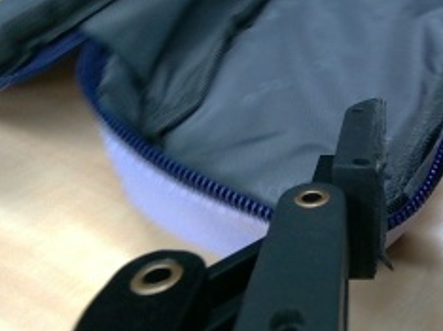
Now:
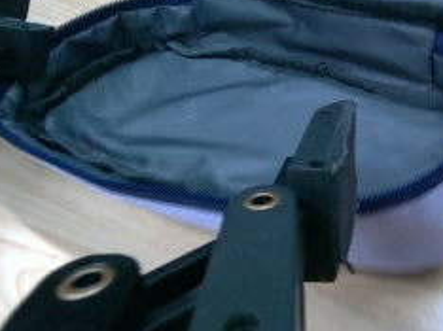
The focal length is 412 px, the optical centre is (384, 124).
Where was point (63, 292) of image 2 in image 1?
on the gripper
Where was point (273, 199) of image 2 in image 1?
on the gripper
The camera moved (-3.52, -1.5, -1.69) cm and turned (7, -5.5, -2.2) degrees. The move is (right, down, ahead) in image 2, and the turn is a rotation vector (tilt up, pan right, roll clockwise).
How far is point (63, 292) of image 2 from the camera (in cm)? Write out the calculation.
Match in image 1: it moves with the camera, so can't triangulate
Depth ≈ 5.3 cm
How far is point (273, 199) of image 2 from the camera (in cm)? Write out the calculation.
Match in image 1: it moves with the camera, so can't triangulate
Depth ≈ 6.9 cm
